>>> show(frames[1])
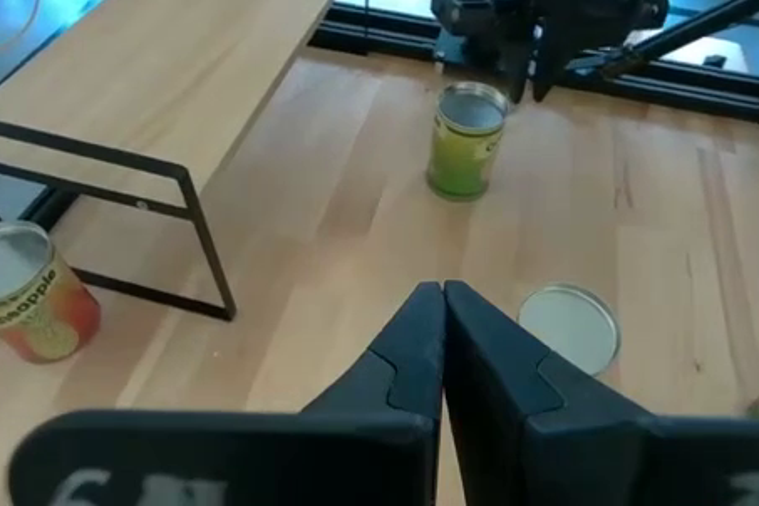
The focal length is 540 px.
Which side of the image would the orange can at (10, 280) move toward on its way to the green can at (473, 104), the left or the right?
Right

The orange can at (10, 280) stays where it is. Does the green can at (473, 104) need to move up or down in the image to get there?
Down

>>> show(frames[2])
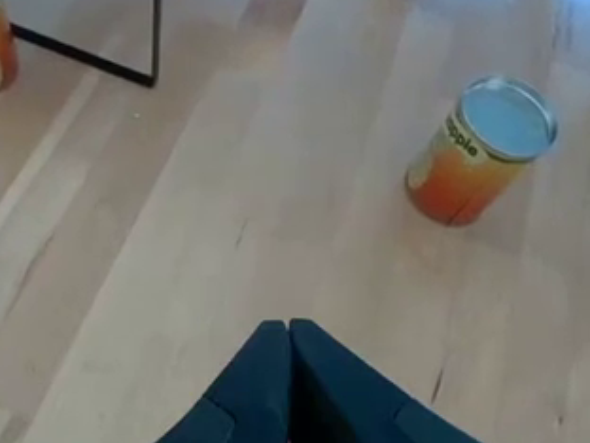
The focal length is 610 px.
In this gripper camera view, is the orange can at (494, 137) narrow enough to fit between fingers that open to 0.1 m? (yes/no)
Yes

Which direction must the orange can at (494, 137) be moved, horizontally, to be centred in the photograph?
Left

